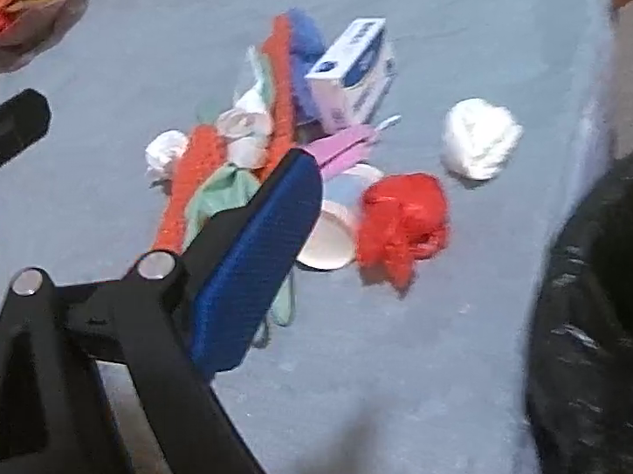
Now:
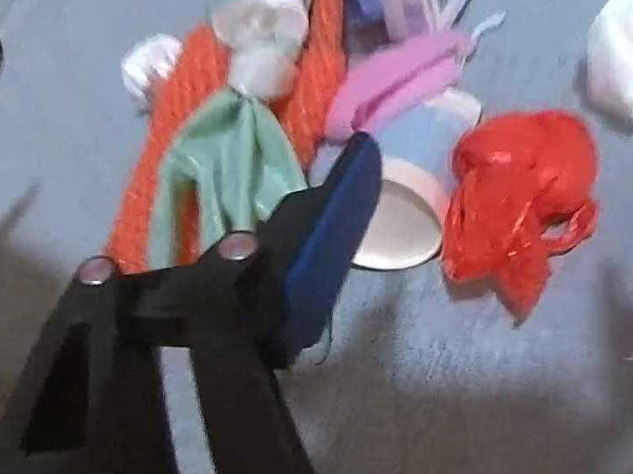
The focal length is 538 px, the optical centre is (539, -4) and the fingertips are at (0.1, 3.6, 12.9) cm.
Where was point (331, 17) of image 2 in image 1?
[286, 118]
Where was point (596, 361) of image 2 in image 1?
[445, 317]
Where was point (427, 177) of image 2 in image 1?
[348, 212]
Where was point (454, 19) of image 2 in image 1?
[366, 119]
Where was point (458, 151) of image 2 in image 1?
[364, 198]
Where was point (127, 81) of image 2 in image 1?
[149, 160]
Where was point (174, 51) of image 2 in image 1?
[183, 141]
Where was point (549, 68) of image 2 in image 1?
[425, 148]
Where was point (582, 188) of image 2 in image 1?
[437, 220]
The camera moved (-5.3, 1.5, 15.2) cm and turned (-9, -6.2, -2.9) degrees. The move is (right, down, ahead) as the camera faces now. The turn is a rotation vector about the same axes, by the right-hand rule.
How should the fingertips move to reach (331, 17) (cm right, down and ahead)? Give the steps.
In image 1: (286, 118)
Lens distortion: too large to triangulate
Estimated depth ≈ 25.8 cm
Right of the camera ≈ -10.5 cm
Down from the camera ≈ 1.1 cm
Offset = (right, down, depth) - fingertips = (-10.5, 1.1, 25.8) - (0.1, 3.6, 12.9) = (-10.6, -2.5, 12.9) cm
Between the fingers? no
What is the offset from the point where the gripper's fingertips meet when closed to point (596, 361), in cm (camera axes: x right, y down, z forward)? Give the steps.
In image 1: (445, 317)
Lens distortion: large, but it has little effect on this depth
Without the rotation = (445, 317) rotated by (9, 6.2, 2.9) degrees = (496, 205)
Disparity in y = 205 - 361 = -156 px
Pixels from centre = 205 - (-4) = 209 px
Depth = (focal length * move down - pixels from centre * move ahead) / disparity = (538 * 1.5 - 209 * 15.2) / (-156) = (807 - 3176.8) / (-156) = -2369.8 / (-156) = 15.2 cm
Right of the camera ≈ 2.0 cm
Down from the camera ≈ 12.5 cm
Offset = (right, down, depth) - fingertips = (2.0, 12.5, 15.2) - (0.1, 3.6, 12.9) = (1.9, 8.9, 2.3) cm
Between the fingers? no
